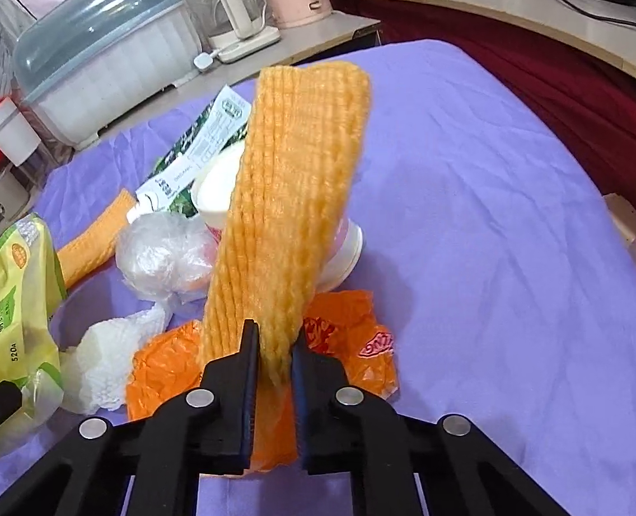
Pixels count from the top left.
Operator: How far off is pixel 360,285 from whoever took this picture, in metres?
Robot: 0.207 m
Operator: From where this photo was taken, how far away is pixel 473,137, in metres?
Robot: 0.261 m
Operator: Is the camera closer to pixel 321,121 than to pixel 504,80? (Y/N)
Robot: Y
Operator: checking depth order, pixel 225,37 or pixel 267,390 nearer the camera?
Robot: pixel 267,390
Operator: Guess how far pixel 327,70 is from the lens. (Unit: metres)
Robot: 0.101 m
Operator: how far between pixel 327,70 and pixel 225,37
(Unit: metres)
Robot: 0.671 m
